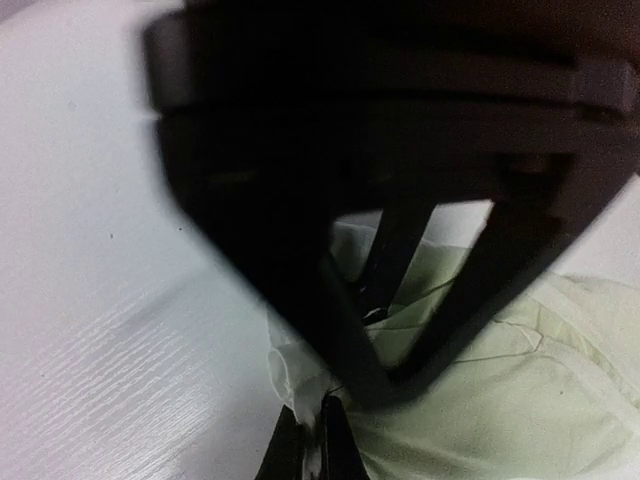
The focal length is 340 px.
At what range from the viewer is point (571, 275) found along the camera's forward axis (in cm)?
13.4

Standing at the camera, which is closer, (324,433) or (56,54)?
(324,433)

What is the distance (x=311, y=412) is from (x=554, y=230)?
0.08 meters

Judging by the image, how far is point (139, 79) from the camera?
13.9 centimetres

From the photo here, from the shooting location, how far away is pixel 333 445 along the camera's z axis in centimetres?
6.9

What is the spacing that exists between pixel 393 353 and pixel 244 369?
0.157 ft

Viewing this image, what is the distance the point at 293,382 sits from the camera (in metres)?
0.10

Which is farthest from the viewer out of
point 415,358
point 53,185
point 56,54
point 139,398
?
point 56,54

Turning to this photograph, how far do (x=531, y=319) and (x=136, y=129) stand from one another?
0.18 m

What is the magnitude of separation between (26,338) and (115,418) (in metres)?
0.05

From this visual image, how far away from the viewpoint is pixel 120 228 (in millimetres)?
113

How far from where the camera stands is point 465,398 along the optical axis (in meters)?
0.10

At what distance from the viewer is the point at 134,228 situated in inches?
4.47

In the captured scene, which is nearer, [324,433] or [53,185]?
[324,433]

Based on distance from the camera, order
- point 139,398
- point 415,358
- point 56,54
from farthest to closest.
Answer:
point 56,54
point 139,398
point 415,358

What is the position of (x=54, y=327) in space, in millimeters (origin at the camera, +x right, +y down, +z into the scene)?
(-92, 31, 96)

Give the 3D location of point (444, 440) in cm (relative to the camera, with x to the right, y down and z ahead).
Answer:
(4.5, 6.8, 9.7)

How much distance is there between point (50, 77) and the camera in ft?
0.44

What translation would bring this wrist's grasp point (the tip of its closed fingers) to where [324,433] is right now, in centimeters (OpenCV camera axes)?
(0.3, -0.5, -1.8)

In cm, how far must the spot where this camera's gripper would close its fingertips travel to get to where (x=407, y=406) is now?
3.2

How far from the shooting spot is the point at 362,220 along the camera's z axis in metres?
0.12

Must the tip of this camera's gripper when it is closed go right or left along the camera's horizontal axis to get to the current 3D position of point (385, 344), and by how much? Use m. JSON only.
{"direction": "right", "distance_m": 0.024}

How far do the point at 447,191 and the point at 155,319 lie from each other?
0.10m

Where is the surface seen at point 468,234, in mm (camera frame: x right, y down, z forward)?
(64, -3, 132)

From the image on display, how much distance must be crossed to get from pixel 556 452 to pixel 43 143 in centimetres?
26.4

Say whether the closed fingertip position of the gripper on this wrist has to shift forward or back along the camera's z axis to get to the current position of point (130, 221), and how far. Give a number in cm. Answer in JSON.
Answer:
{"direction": "forward", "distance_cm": 2.1}

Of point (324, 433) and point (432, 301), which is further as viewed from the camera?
point (432, 301)
